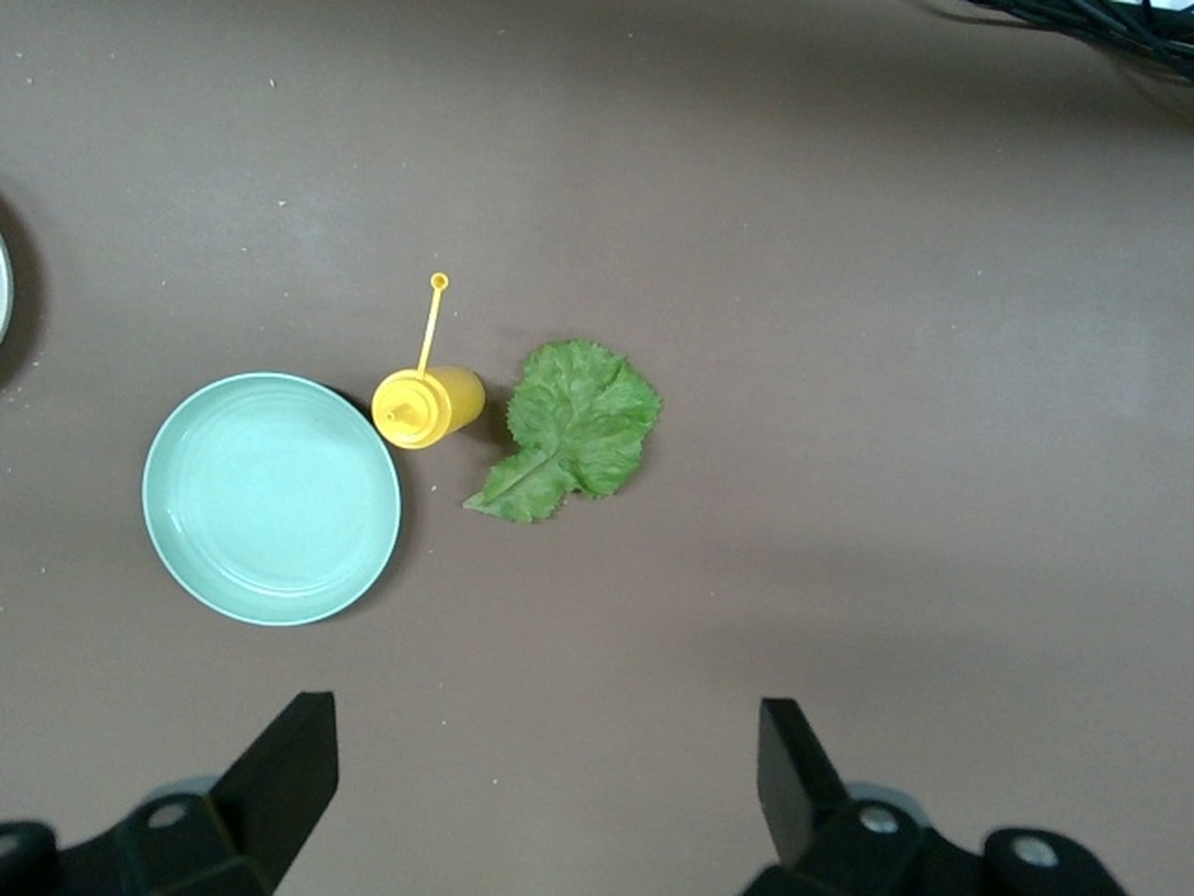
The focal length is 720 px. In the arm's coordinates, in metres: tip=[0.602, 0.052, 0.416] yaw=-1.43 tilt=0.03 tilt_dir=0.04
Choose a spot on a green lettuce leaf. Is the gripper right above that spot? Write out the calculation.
Green lettuce leaf: at (583, 411)
Where the gripper would land: (581, 481)
Gap right in the image ≈ 0.002 m
Gap up in the image ≈ 0.054 m
Image right, in the arm's axes = (cos(yaw), sin(yaw)) = (cos(-1.43), sin(-1.43)) = (0.140, -0.990)
Image up, in the arm's axes = (-sin(yaw), cos(yaw)) = (0.990, 0.140)
Move = gap right * image right + gap up * image up = 0.002 * (0.140, -0.990) + 0.054 * (0.990, 0.140) = (0.054, 0.006) m
Target = tip + move = (0.602, 0.052) + (0.054, 0.006) = (0.656, 0.058) m
Length of the move = sqrt(0.054^2 + 0.006^2) = 0.054 m
Lined up (within 0.02 m)? 0.054 >= 0.02, so no
